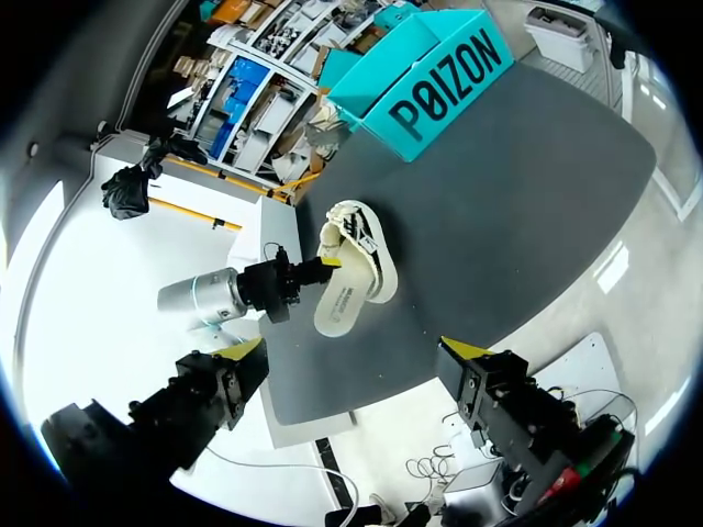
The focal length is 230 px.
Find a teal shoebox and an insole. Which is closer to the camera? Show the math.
Teal shoebox: pixel (403, 81), depth ≈ 31.0 cm
Insole: pixel (343, 299), depth ≈ 38.2 cm
Comparison: 31.0 < 38.2
Answer: teal shoebox
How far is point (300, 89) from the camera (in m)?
1.756
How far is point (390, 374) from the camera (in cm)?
38.1
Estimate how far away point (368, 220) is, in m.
0.456
